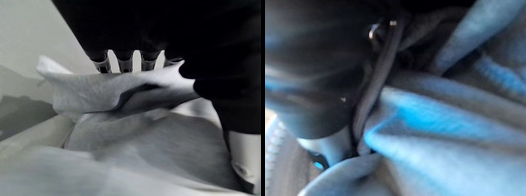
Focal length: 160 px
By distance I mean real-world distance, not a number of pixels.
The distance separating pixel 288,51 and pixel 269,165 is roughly 61 mm.
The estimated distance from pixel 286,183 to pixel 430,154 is 71 mm.
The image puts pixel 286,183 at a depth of 75 mm.
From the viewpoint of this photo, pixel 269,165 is 76 mm away.
